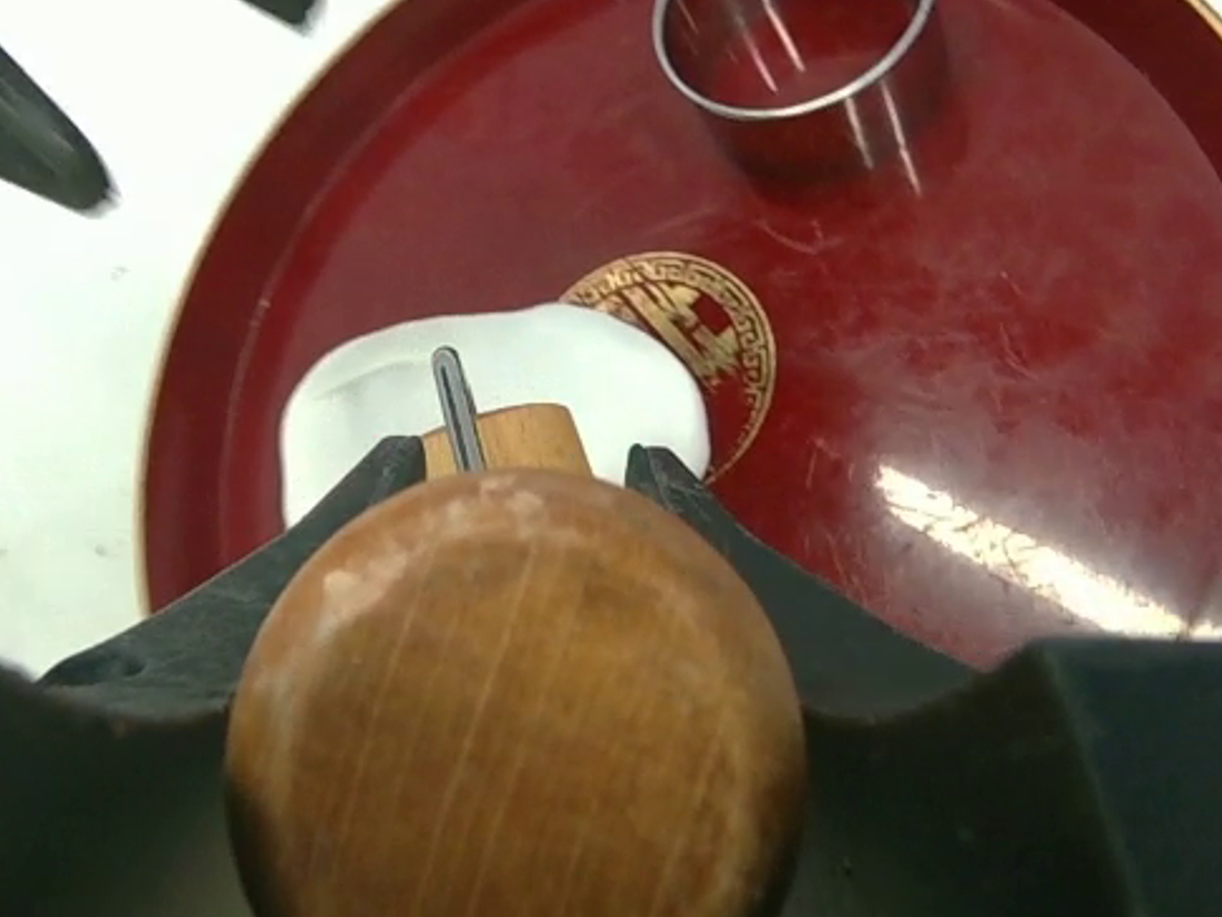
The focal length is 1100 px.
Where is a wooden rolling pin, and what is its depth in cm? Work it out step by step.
Pixel: (520, 741)
Edge pixels: (245, 671), (787, 671)
Size in pixels = 787 − 245 = 542 px
True size ≈ 3.4 cm
Depth = focal length × true size ÷ size in pixels = 1100 × 3.4 ÷ 542 = 6.9 cm
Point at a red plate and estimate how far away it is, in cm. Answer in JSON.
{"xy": [1024, 364], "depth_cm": 25.1}
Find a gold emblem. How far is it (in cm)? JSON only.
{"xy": [668, 293], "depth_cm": 29.8}
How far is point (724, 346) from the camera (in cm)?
28.5
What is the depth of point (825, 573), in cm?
25.2
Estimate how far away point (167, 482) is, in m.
0.324
